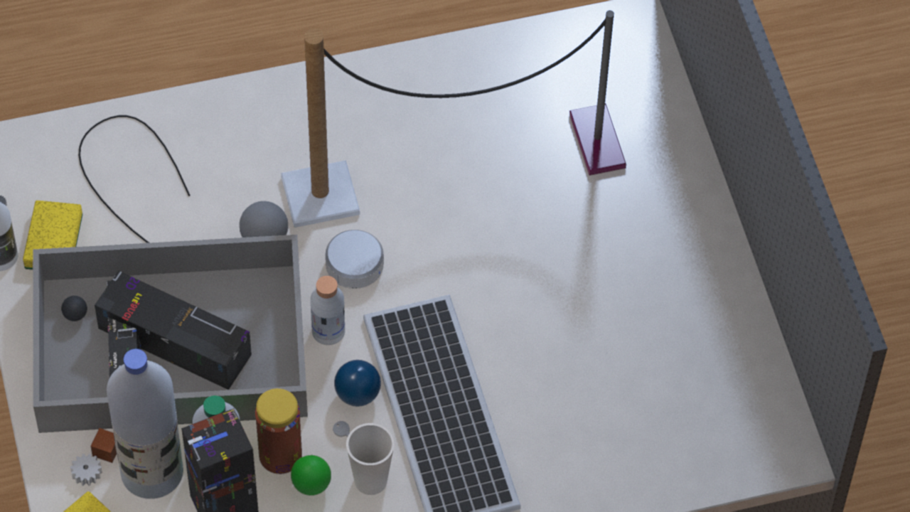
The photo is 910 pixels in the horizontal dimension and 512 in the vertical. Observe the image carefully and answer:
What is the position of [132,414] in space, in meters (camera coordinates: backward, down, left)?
(-3.939, 0.210, 0.428)

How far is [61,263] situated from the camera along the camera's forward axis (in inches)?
168.78

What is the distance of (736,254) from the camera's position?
4368mm

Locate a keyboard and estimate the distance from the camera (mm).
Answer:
(441, 409), 4205 mm

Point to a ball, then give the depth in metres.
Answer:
(74,308), 4.257 metres

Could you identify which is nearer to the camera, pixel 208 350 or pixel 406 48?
pixel 208 350

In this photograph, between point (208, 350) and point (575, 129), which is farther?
point (575, 129)

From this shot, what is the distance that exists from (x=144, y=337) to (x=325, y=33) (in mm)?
1310

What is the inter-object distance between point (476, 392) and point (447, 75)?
567 millimetres

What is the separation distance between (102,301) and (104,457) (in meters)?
0.228

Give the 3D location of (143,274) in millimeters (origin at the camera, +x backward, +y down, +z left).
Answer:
(-4330, 27, 455)

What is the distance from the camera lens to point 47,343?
4266 millimetres

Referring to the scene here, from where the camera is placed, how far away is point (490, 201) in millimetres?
4411

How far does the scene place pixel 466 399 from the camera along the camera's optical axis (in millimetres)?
4214

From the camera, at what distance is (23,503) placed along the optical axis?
16.030 feet

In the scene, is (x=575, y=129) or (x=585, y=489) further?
(x=575, y=129)

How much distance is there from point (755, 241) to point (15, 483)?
4.445 ft

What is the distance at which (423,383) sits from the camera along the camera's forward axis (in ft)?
13.856

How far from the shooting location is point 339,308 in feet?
13.793
